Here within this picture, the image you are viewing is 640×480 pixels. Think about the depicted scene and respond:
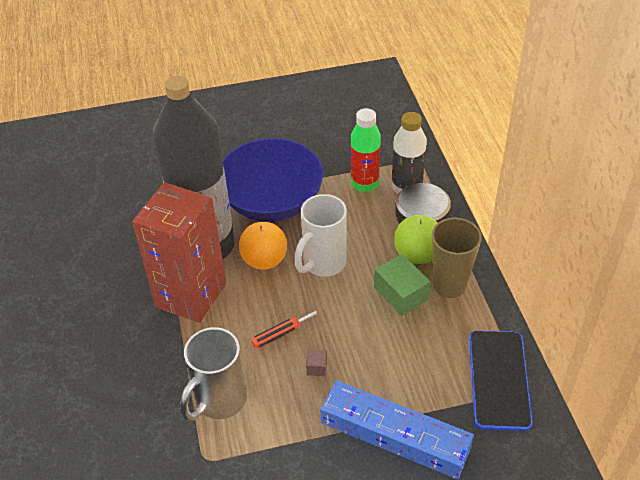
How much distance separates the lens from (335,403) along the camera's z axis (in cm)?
111.0

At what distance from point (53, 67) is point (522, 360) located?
2414mm

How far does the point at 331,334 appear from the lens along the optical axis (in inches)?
48.29

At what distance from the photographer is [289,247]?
1.337 m

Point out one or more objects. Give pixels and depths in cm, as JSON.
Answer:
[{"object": "bottle", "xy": [365, 152], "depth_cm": 134.9}, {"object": "box", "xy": [181, 251], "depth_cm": 112.9}]

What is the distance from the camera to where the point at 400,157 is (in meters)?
1.347

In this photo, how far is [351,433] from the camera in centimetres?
111.4

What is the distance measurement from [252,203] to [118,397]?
0.390 metres

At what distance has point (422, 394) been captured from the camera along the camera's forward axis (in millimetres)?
1158

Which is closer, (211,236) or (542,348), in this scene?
(211,236)

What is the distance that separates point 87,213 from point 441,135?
1.633 m

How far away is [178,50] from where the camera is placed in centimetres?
315.3

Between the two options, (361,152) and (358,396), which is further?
(361,152)

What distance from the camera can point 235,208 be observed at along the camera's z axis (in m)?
1.324

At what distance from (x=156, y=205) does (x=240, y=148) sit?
289mm

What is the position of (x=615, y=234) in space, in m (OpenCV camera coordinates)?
(0.509, -0.009, 1.495)

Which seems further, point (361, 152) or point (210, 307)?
point (361, 152)

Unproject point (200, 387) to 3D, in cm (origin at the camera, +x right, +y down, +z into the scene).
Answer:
(-15.0, 18.5, 109.0)
